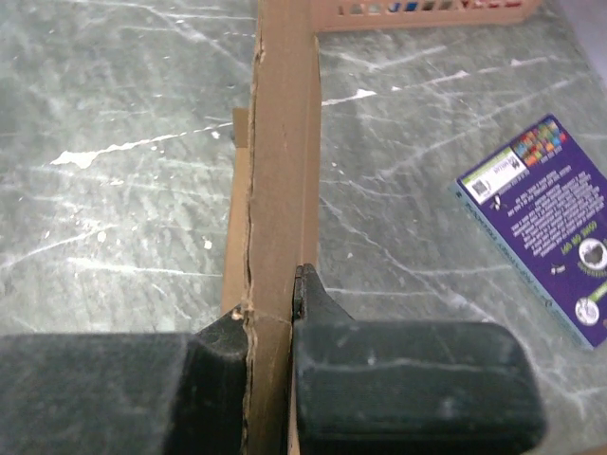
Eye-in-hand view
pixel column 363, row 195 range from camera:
36.9 cm
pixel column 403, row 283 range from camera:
34.9 cm
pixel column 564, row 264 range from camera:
34.9 cm
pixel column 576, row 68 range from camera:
44.2 cm
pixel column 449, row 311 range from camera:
34.6 cm
